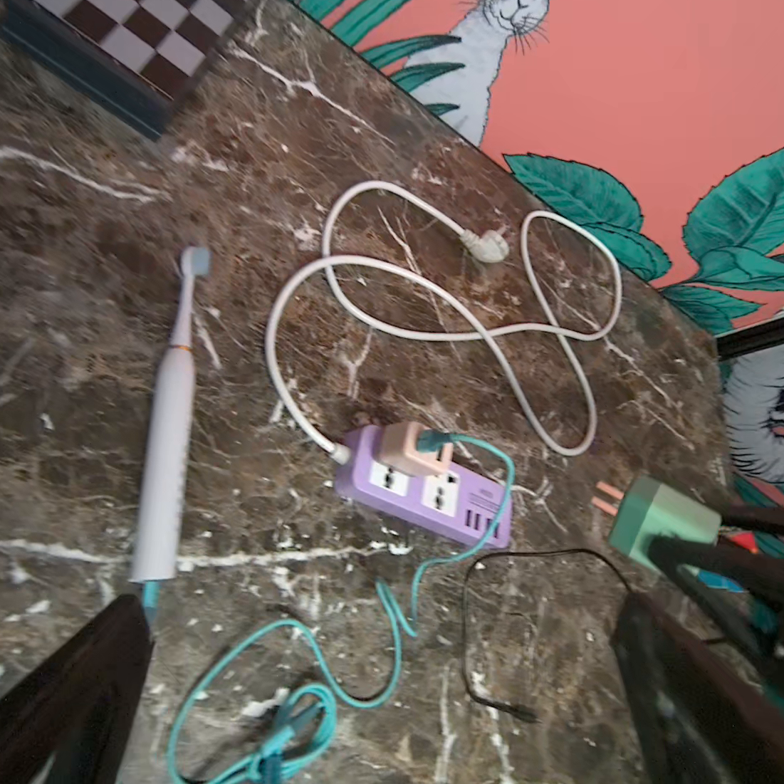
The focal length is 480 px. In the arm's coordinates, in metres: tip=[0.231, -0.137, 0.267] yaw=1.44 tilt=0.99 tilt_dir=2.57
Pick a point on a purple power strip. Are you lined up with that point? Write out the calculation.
Purple power strip: pixel (449, 503)
Going straight down, the gripper lands at: (158, 580)
Gap right in the picture ≈ 0.210 m
Gap up in the picture ≈ 0.048 m
Picture right, in the arm's axes = (cos(yaw), sin(yaw)) = (cos(1.44), sin(1.44)) = (0.130, 0.991)
Picture up, in the arm's axes = (-sin(yaw), cos(yaw)) = (-0.991, 0.130)
Move = gap right × picture right + gap up × picture up = 0.210 × (0.130, 0.991) + 0.048 × (-0.991, 0.130) = (-0.020, 0.214) m
New position = tip + move = (0.231, -0.137) + (-0.020, 0.214) = (0.211, 0.077) m
Length of the move = √((-0.020)² + 0.214²) = 0.215 m
Lined up (within 0.02 m)? 0.215 ≥ 0.02, so no
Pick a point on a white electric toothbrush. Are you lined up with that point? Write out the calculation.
White electric toothbrush: pixel (169, 429)
Going straight down, the gripper lands at: (158, 580)
Gap right in the picture ≈ -0.006 m (as if seen from straight overhead; perspective puts the point's pixel right of the landing spot)
Gap up in the picture ≈ 0.082 m
Picture right, in the arm's axes = (cos(yaw), sin(yaw)) = (cos(1.44), sin(1.44)) = (0.130, 0.991)
Picture up, in the arm's axes = (-sin(yaw), cos(yaw)) = (-0.991, 0.130)
Move = gap right × picture right + gap up × picture up = -0.006 × (0.130, 0.991) + 0.082 × (-0.991, 0.130) = (-0.082, 0.005) m
New position = tip + move = (0.231, -0.137) + (-0.082, 0.005) = (0.149, -0.132) m
Length of the move = √((-0.082)² + 0.005²) = 0.082 m
Lined up (within 0.02 m)? 0.082 ≥ 0.02, so no
